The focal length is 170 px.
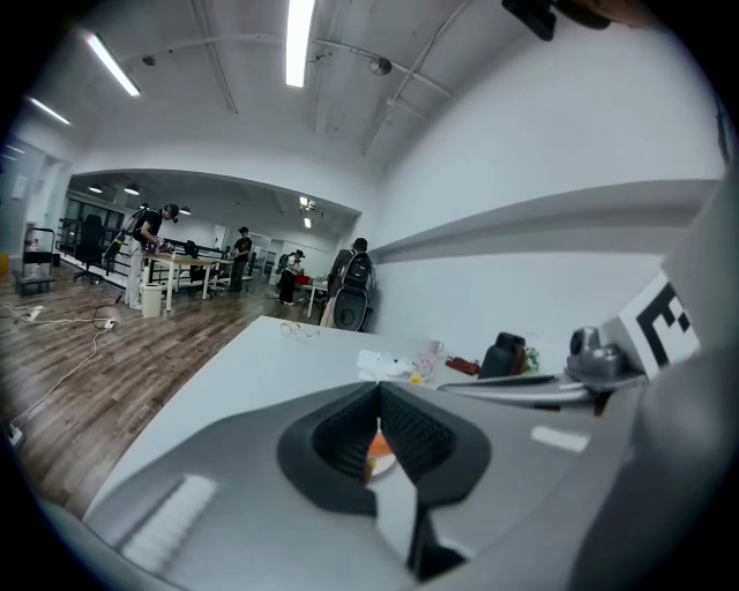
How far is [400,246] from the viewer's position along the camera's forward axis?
5.636ft

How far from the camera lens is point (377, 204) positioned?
241.6 centimetres

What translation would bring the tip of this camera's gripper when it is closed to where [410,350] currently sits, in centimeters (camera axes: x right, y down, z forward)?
(17.4, 21.3, 68.7)

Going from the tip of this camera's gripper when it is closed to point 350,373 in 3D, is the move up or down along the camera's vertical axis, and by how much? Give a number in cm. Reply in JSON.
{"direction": "down", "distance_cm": 17.3}

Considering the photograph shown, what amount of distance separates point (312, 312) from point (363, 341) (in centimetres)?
286.8

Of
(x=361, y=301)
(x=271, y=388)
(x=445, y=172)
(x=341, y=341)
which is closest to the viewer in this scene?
(x=271, y=388)

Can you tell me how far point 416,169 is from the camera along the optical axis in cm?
148.3

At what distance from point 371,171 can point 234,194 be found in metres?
3.35

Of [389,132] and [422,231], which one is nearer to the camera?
[422,231]

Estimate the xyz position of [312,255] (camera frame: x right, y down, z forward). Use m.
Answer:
(-1.467, -0.951, 4.110)

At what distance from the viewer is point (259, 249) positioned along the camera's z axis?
3.80m

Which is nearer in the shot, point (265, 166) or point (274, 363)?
point (274, 363)

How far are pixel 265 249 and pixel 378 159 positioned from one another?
3277 millimetres

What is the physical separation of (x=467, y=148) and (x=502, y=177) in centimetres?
46.5

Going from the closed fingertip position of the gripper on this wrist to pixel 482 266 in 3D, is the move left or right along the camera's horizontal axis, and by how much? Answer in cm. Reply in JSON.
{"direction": "right", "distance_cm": 59.8}

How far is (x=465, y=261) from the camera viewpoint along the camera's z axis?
982mm

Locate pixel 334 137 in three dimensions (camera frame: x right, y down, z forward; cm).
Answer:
(-58.1, -240.9, 212.2)

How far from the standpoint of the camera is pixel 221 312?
2084 millimetres

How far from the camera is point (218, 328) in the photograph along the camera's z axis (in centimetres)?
164.7

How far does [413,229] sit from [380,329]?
41.38 inches

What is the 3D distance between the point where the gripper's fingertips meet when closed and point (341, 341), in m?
0.63

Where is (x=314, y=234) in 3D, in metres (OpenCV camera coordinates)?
(-1.416, -1.468, 4.069)

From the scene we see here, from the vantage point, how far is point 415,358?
69.3 centimetres

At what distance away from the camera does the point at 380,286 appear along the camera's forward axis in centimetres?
206.6

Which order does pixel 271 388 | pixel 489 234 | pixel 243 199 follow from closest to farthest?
pixel 271 388, pixel 489 234, pixel 243 199

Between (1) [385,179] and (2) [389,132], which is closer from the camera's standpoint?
(2) [389,132]

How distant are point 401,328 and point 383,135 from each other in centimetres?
245.4
